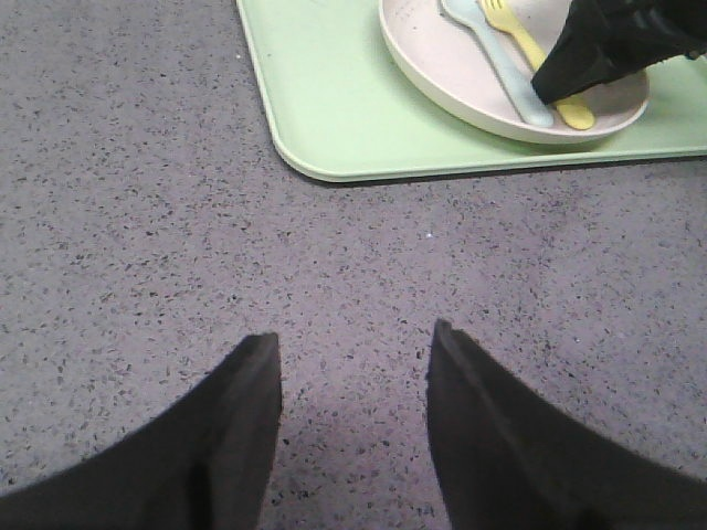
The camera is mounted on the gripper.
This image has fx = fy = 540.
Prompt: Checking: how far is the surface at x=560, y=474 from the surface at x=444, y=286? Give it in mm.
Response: 216

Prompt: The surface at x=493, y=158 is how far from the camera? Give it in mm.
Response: 342

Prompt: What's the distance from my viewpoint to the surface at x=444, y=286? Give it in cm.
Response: 28

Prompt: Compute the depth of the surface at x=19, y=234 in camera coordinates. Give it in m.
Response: 0.25

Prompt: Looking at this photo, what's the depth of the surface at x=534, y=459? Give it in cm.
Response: 7

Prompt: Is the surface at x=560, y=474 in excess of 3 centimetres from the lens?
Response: Yes

